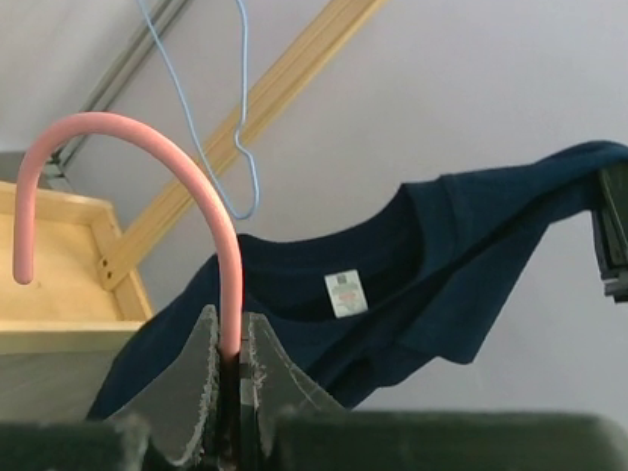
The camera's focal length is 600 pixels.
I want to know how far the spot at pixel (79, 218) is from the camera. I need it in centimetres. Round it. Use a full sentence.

Seen from the camera, the spot at pixel (79, 218) lies at a depth of 88 cm.

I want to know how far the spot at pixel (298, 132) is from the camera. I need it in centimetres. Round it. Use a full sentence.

Seen from the camera, the spot at pixel (298, 132) lies at a depth of 83 cm.

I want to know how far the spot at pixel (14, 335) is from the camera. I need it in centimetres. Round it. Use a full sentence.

Seen from the camera, the spot at pixel (14, 335) lies at a depth of 64 cm.

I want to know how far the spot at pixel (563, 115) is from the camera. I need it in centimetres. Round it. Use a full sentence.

Seen from the camera, the spot at pixel (563, 115) lies at a depth of 70 cm.

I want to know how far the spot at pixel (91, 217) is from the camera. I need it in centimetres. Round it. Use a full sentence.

Seen from the camera, the spot at pixel (91, 217) lies at a depth of 90 cm.

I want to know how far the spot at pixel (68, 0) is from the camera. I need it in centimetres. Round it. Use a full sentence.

Seen from the camera, the spot at pixel (68, 0) lies at a depth of 74 cm.

